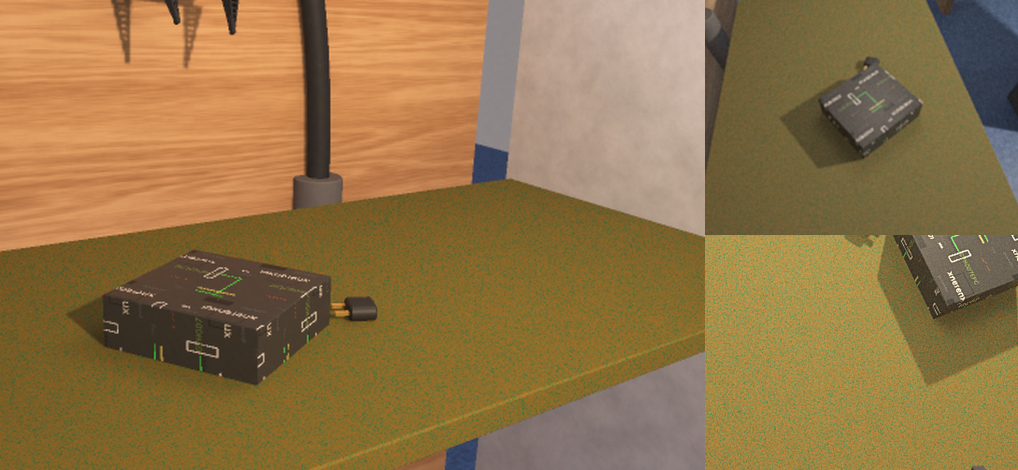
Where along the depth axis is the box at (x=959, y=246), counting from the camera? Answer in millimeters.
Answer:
Roughly 450mm.
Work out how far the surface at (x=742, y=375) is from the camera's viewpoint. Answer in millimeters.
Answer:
Roughly 429mm.
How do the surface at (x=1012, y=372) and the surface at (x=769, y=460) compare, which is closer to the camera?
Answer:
The surface at (x=769, y=460).
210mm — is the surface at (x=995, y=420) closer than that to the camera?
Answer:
Nope.
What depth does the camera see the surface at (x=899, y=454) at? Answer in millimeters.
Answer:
Roughly 431mm.
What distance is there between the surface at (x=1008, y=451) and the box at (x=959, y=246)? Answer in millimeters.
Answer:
Roughly 313mm.
